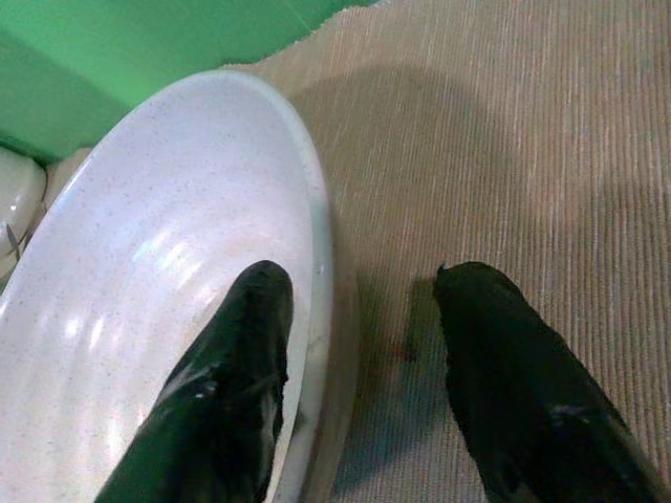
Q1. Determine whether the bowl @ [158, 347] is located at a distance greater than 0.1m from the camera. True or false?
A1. true

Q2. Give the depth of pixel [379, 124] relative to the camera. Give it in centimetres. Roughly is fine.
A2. about 15cm

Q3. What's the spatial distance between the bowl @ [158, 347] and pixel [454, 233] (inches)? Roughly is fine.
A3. about 5in

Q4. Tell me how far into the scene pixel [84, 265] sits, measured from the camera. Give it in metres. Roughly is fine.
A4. about 0.18m

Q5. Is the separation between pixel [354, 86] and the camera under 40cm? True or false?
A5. true

